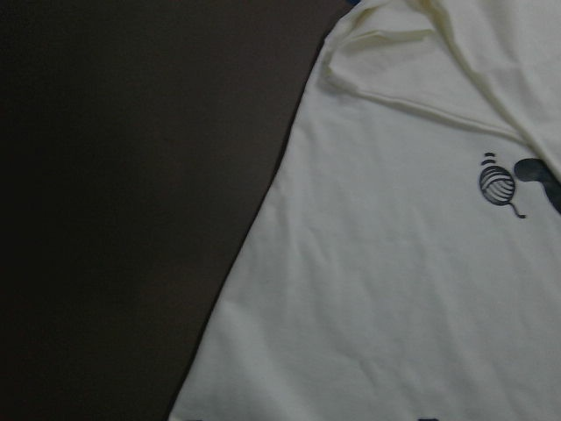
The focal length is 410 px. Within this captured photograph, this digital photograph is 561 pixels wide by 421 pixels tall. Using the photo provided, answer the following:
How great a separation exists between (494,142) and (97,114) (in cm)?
26.8

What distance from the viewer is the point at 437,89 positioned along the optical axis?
11.46 inches

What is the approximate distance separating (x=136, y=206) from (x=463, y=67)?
24.9 centimetres

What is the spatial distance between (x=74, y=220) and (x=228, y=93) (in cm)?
12.0

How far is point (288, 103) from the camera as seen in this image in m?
0.269

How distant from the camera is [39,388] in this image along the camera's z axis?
215 millimetres

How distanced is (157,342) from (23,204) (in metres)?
0.108

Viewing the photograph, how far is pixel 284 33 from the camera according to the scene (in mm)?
277

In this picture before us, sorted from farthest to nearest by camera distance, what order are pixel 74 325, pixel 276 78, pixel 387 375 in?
pixel 276 78 > pixel 387 375 > pixel 74 325

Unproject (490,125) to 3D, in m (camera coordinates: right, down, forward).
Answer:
(0.152, -0.063, 0.295)

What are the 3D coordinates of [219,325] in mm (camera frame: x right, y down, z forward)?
(-36, 65, 237)

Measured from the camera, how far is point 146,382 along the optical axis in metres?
0.226

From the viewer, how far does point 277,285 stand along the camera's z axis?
250mm

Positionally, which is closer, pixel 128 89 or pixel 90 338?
pixel 90 338

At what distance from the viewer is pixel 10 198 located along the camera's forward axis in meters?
0.227

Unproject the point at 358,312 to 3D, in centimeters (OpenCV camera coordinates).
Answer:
(4.9, 6.2, 25.4)

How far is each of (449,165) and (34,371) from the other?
282 millimetres

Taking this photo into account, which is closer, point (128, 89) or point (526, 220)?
point (128, 89)

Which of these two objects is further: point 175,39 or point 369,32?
point 369,32

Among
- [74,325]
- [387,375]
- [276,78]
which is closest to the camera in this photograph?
[74,325]

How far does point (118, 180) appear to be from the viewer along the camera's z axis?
24.0 centimetres

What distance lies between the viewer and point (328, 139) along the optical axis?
269 mm

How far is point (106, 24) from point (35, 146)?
88mm
